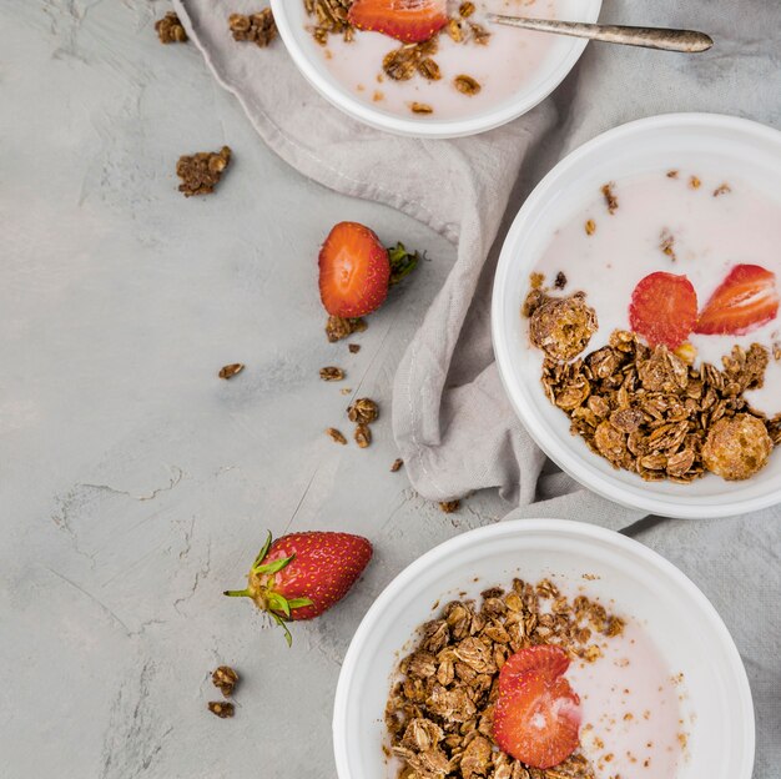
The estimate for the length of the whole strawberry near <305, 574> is 0.050 m.
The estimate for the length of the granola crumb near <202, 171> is 0.023 m.
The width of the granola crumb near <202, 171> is 0.015 m.
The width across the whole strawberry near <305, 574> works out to 0.028 m.
